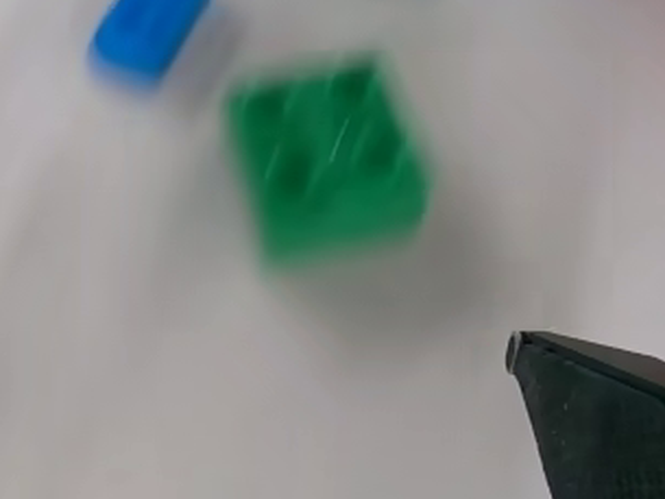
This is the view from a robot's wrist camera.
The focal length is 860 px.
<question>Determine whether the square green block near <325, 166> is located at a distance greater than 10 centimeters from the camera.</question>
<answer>Yes.</answer>
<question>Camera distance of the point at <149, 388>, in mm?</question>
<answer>About 160 millimeters.</answer>
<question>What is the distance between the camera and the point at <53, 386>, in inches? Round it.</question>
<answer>About 6 inches.</answer>
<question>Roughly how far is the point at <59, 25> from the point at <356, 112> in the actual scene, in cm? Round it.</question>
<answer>About 8 centimeters.</answer>
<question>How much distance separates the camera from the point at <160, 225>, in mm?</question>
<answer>About 175 millimeters.</answer>
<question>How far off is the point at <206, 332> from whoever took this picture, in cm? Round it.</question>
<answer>About 17 centimeters.</answer>
